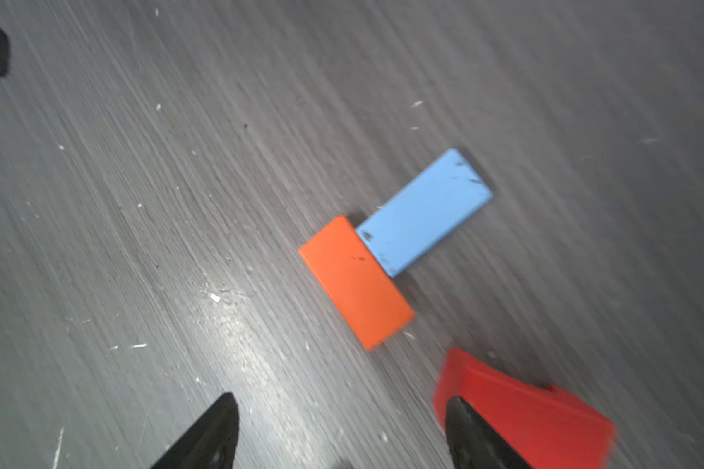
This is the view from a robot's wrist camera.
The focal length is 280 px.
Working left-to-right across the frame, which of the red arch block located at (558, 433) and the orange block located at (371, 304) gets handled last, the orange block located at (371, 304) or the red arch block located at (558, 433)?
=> The red arch block
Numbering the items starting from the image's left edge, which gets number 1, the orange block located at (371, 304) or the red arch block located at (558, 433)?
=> The orange block
